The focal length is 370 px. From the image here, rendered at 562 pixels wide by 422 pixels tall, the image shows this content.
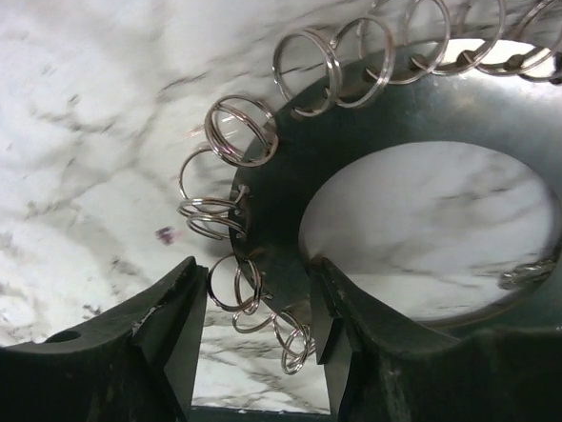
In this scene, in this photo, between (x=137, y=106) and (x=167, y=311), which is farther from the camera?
(x=137, y=106)

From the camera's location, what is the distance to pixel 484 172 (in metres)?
0.115

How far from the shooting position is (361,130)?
111mm

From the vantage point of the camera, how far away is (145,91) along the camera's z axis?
0.119 meters

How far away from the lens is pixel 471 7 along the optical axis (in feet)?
0.299

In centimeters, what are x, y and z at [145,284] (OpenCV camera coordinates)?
(-6.4, 3.5, 17.5)

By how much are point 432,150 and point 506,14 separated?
38 millimetres

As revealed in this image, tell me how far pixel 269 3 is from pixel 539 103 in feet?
0.247

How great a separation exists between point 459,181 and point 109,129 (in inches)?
4.65

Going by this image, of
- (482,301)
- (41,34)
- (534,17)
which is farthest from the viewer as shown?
(482,301)

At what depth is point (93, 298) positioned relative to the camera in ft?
0.622

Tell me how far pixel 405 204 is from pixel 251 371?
0.435 feet

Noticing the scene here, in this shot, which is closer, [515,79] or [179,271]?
[515,79]

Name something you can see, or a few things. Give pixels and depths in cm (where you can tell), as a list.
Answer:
- flat dark-grey ring (397, 119)
- keys (241, 130): 12.1 cm

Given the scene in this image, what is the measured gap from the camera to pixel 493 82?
0.096 m

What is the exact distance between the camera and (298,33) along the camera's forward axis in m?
0.101

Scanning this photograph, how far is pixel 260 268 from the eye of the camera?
150mm

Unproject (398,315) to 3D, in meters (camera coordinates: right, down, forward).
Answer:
(0.027, 0.024, 0.086)
